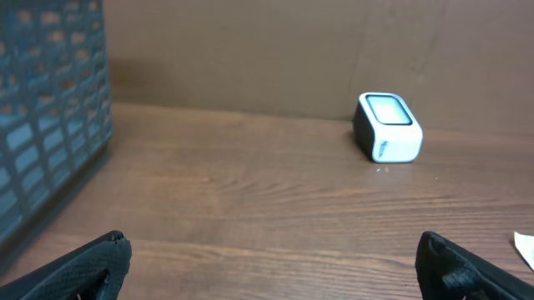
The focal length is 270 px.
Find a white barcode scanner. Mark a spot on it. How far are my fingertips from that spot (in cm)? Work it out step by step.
Where the fingertips would meet: at (265, 246), depth ≈ 9.5 cm
White barcode scanner: at (388, 132), depth ≈ 45.5 cm
Ahead = object depth - fingertip depth = 45.5 - 9.5 = 36.0 cm
Right of the fingertips ≈ 20.3 cm
Down from the fingertips ≈ -6.5 cm
Distance = sqrt(ahead^2 + right^2 + down^2) = sqrt(36.0^2 + 20.3^2 + (-6.5)^2) = 41.8 cm
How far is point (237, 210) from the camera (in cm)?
35.0
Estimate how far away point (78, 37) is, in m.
0.295
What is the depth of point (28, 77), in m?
0.236
